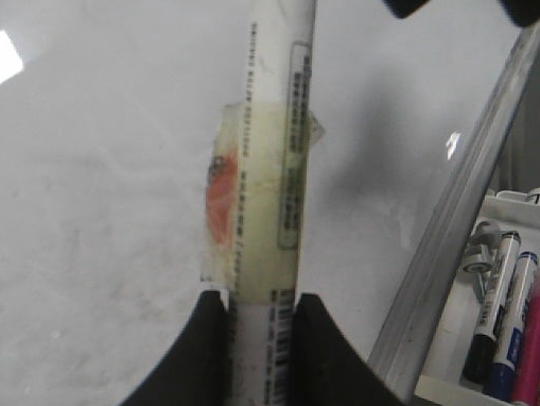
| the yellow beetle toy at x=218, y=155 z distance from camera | not found |
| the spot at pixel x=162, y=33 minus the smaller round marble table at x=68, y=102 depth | not visible |
